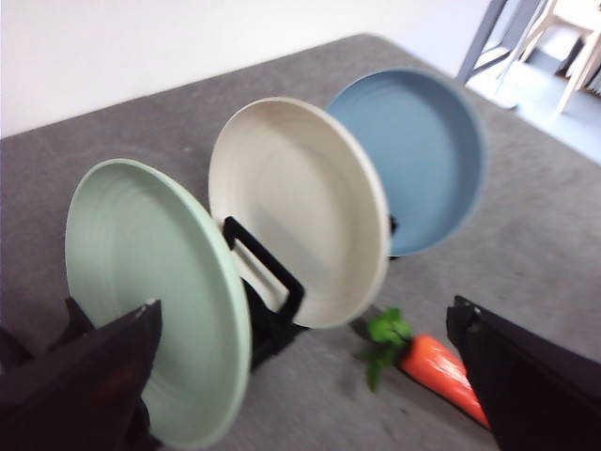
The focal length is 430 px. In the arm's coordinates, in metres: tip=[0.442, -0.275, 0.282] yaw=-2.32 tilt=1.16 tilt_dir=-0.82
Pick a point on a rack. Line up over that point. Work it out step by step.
Rack: at (294, 299)
Going straight down, the gripper lands: below the picture
Offset right in the picture ≈ 0.019 m
Offset up in the picture ≈ 0.147 m
Picture right, in the arm's axes = (cos(yaw), sin(yaw)) = (cos(-2.32), sin(-2.32)) = (-0.681, -0.732)
Picture up, in the arm's axes = (-sin(yaw), cos(yaw)) = (0.732, -0.681)
Move = offset right · picture right + offset up · picture up = 0.019 · (-0.681, -0.732) + 0.147 · (0.732, -0.681) = (0.095, -0.114) m
Target = tip + move = (0.442, -0.275) + (0.095, -0.114) = (0.537, -0.389) m
Length of the move = √(0.095² + (-0.114)²) = 0.148 m
Lined up to begin with (within 0.02 m)? 0.148 ≥ 0.02, so no
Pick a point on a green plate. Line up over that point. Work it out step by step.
Green plate: at (151, 282)
Going straight down, the gripper lands: below the picture
Offset right in the picture ≈ -0.094 m
Offset up in the picture ≈ 0.127 m
Picture right, in the arm's axes = (cos(yaw), sin(yaw)) = (cos(-2.32), sin(-2.32)) = (-0.681, -0.732)
Picture up, in the arm's axes = (-sin(yaw), cos(yaw)) = (0.732, -0.681)
Move = offset right · picture right + offset up · picture up = -0.094 · (-0.681, -0.732) + 0.127 · (0.732, -0.681) = (0.157, -0.018) m
Target = tip + move = (0.442, -0.275) + (0.157, -0.018) = (0.599, -0.293) m
Length of the move = √(0.157² + (-0.018)²) = 0.158 m
Lined up to begin with (within 0.02 m)? 0.158 ≥ 0.02, so no
